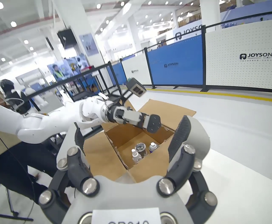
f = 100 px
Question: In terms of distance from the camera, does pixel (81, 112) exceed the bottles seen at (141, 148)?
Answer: No.

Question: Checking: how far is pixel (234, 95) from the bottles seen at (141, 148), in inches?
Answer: From pixel (234, 95) to the bottles seen at (141, 148) it is 85.8in.

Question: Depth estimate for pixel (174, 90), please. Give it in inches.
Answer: In this image, the depth of pixel (174, 90) is roughly 104.1in.

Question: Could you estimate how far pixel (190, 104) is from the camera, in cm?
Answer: The camera sees pixel (190, 104) at a depth of 190.3cm.

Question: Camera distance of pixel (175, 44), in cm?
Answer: The distance from the camera to pixel (175, 44) is 216.1cm.

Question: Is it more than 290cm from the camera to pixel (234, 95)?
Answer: No.

